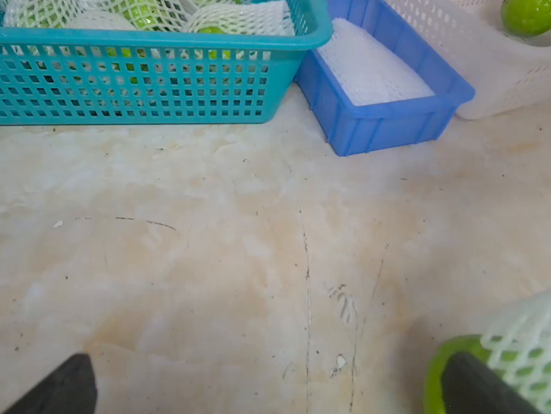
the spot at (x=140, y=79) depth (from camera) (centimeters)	27.8
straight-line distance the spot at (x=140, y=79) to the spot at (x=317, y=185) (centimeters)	17.0
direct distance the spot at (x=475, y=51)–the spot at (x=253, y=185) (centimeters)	23.3
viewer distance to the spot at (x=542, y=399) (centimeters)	15.8
